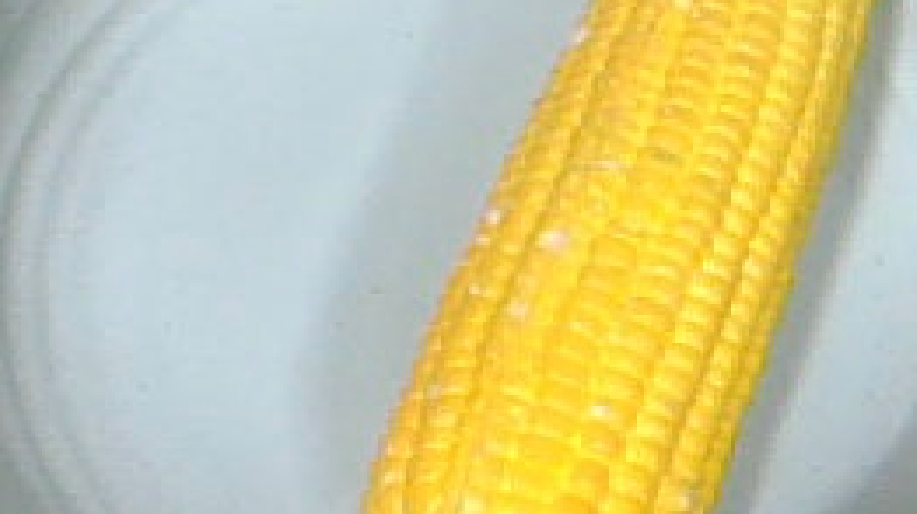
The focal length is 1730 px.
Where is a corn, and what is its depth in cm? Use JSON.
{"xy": [652, 232], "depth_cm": 25.1}
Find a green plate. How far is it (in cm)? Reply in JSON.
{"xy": [162, 197], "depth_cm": 29.1}
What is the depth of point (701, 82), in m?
0.26
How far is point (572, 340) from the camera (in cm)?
24.3
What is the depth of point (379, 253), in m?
0.29
